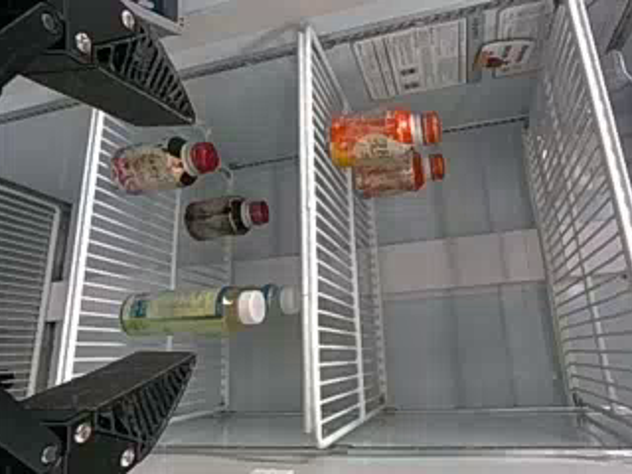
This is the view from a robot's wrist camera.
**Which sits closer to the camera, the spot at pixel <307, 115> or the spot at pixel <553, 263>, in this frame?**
spot at pixel <307, 115>

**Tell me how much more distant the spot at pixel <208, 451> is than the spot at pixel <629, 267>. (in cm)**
11.5

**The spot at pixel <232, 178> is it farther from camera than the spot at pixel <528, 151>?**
yes

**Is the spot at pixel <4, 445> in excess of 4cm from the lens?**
yes

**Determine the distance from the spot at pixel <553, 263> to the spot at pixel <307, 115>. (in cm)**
44.5

